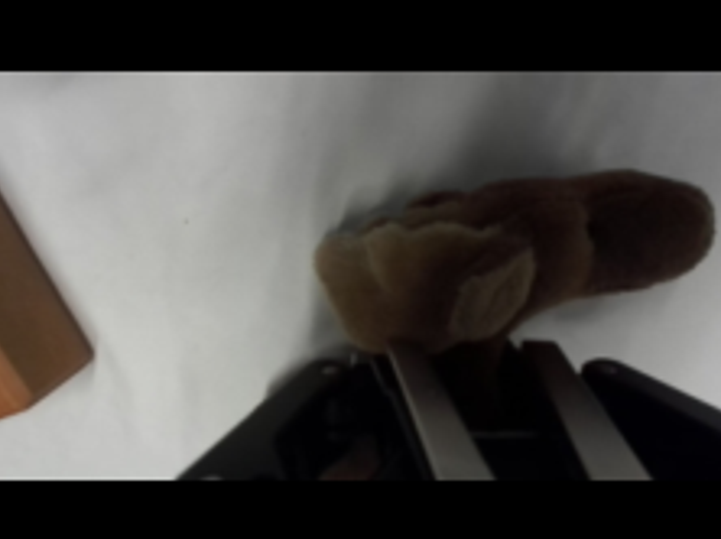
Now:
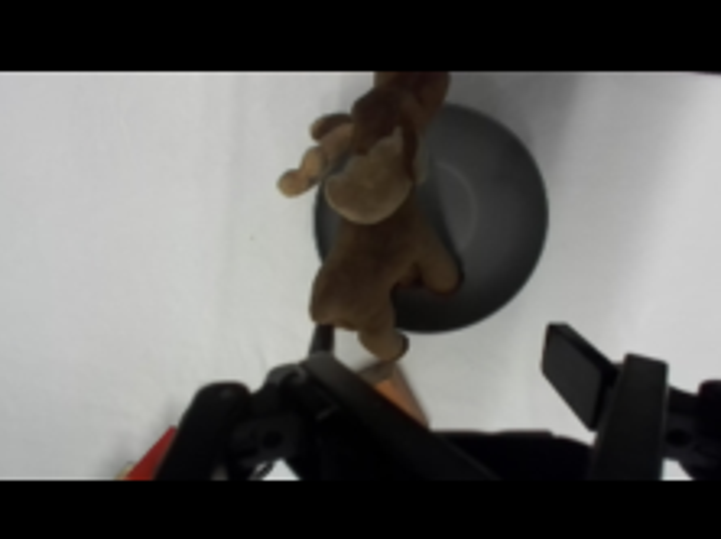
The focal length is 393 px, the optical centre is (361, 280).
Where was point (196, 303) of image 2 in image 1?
out of view
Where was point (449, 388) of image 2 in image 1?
[136, 267]
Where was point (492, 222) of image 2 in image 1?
out of view
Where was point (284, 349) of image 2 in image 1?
out of view
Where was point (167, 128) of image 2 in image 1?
out of view
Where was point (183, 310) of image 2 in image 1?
out of view
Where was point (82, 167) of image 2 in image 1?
out of view
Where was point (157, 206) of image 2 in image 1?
out of view
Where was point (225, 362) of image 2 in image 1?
out of view
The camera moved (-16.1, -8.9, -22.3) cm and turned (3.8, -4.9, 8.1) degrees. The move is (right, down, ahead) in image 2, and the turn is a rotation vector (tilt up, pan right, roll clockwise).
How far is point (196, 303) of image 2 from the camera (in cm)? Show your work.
In image 1: out of view, so can't triangulate
Estimated depth ≈ 38.6 cm
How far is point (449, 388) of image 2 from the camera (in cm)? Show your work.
In image 1: (136, 267)
Lens distortion: small
Corrected for the turn = (136, 267) rotated by (-3.8, 4.9, -8.1) degrees = (180, 321)
Parallax in x = 180 - 449 = -269 px
Pixels from centre = 180 - 361 = -181 px
Depth = (focal length * move right - pixels from centre * move ahead) / parallax = (393 * (-16.1) - (-181) * (-22.3)) / (-269) = (-6327.3 - 4036.3) / (-269) = -10363.6 / (-269) = 38.5 cm
